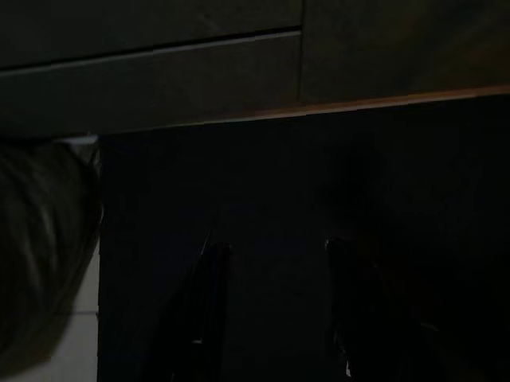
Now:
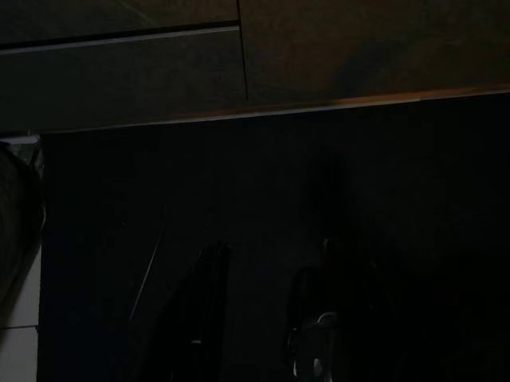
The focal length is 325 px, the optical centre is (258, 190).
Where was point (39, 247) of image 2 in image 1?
[97, 241]
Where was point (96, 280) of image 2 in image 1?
[149, 273]
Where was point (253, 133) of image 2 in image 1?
[299, 132]
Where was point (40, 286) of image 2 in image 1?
[99, 277]
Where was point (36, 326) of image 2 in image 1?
[96, 313]
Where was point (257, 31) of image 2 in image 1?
[318, 35]
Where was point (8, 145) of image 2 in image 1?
[70, 145]
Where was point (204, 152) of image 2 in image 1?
[251, 151]
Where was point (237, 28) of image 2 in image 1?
[299, 32]
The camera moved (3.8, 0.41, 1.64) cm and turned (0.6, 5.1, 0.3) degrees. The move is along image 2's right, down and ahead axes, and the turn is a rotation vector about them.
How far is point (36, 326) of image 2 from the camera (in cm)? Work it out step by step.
Same point in image 1: (96, 313)
Lens distortion: small
Without the rotation = (96, 313) rotated by (-0.6, -5.1, -0.3) degrees = (58, 324)
Shift in x = 58 - 36 = 22 px
Pixels from centre = 58 - 258 = -200 px
Depth = (focal length * move right - pixels from centre * move ahead) / shift = (325 * 3.8 - (-200) * 1.64) / 22 = (1235 - (-328)) / 22 = 1563 / 22 = 71.0 cm
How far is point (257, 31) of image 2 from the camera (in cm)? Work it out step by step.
Same point in image 1: (318, 35)
Lens distortion: small
Without the rotation = (318, 35) rotated by (-0.6, -5.1, -0.3) degrees = (287, 41)
Shift in x = 287 - 257 = 30 px
Pixels from centre = 287 - 258 = 29 px
Depth = (focal length * move right - pixels from centre * move ahead) / shift = (325 * 3.8 - 29 * 1.64) / 30 = (1235 - 47.56) / 30 = 1187.44 / 30 = 39.6 cm
